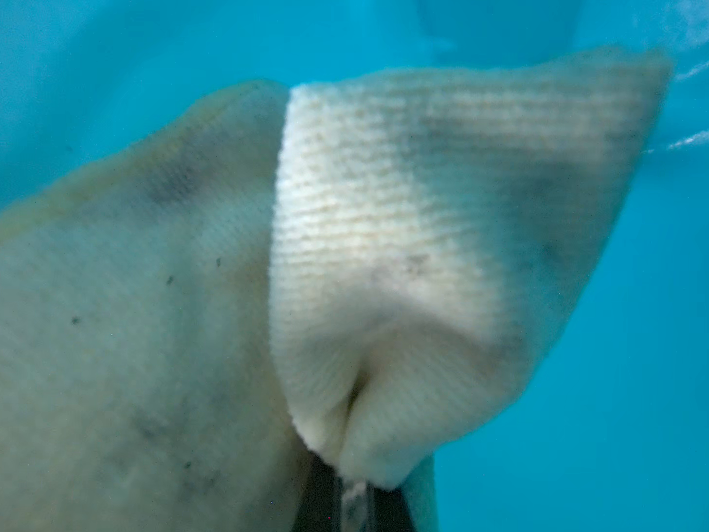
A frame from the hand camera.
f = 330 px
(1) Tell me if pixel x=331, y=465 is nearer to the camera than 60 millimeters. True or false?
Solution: false
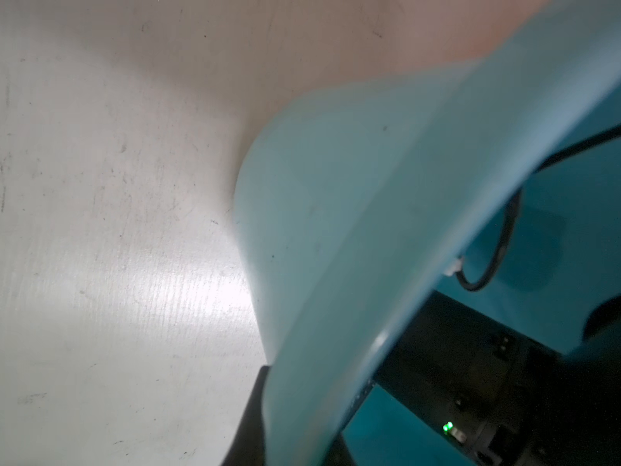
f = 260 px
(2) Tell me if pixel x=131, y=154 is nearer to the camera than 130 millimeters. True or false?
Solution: false
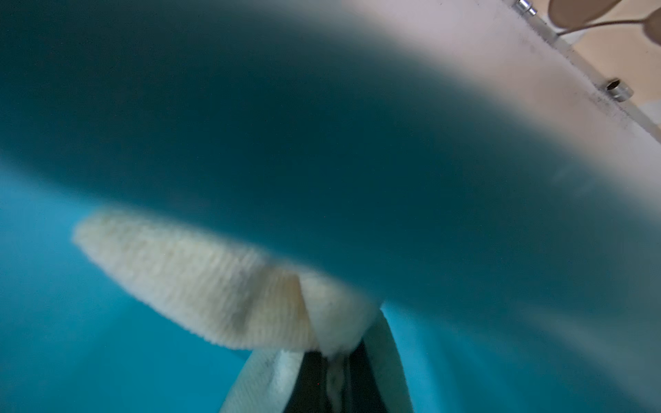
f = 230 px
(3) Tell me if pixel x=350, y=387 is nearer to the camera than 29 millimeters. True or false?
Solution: false
